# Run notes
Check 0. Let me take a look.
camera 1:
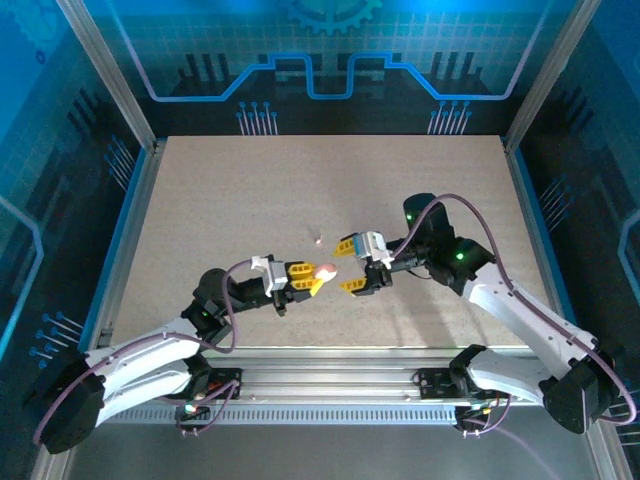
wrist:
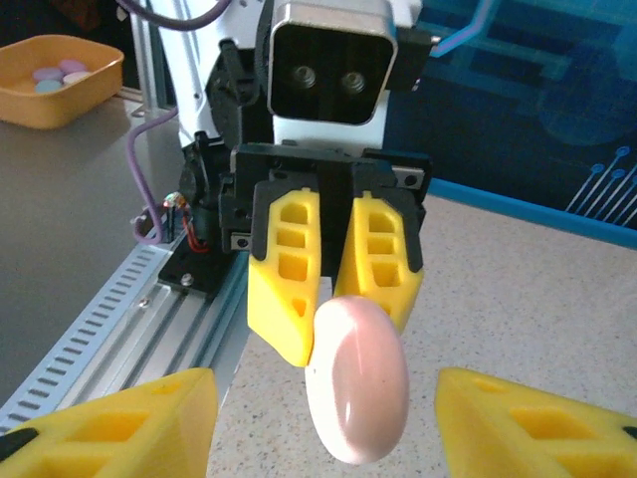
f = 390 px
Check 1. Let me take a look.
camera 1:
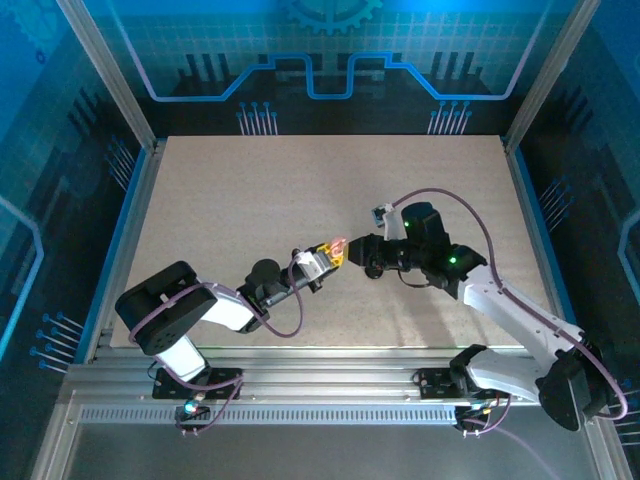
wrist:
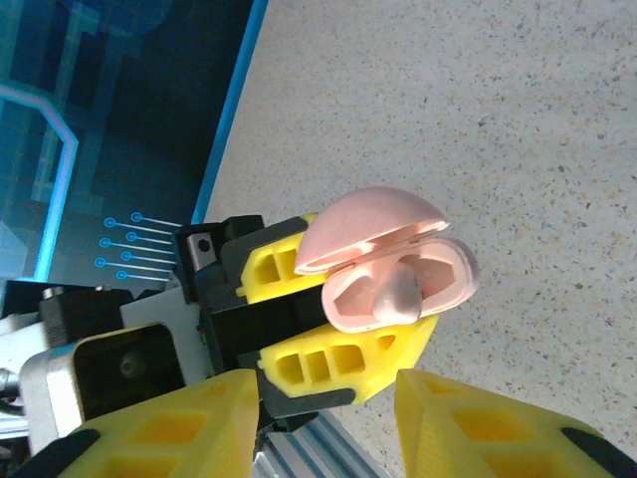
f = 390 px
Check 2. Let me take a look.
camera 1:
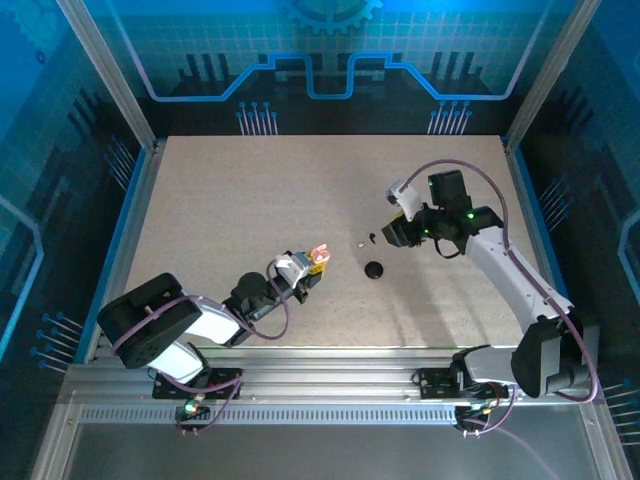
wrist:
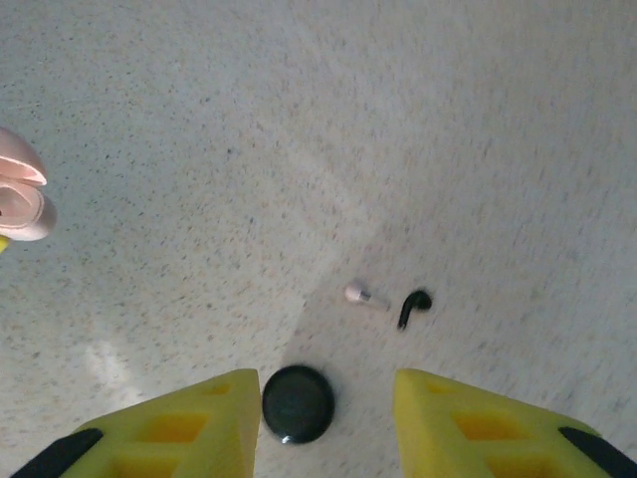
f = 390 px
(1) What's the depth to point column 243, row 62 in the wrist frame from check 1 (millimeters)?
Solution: 688
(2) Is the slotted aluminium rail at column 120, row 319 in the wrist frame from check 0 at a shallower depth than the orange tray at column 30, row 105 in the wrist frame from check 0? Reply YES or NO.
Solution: YES.
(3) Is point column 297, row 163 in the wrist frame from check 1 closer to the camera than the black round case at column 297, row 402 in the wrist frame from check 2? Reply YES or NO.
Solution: NO.
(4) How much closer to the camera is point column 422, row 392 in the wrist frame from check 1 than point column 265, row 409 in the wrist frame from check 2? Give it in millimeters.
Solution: 174
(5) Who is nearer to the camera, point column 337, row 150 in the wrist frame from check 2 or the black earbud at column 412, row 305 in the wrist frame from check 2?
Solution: black earbud at column 412, row 305 in the wrist frame from check 2
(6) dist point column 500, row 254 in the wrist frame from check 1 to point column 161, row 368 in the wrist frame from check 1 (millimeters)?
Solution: 225
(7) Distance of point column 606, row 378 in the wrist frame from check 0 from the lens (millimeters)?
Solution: 456
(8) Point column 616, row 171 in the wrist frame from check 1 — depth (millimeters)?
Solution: 222
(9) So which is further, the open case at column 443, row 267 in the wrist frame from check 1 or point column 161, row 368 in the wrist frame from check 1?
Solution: point column 161, row 368 in the wrist frame from check 1
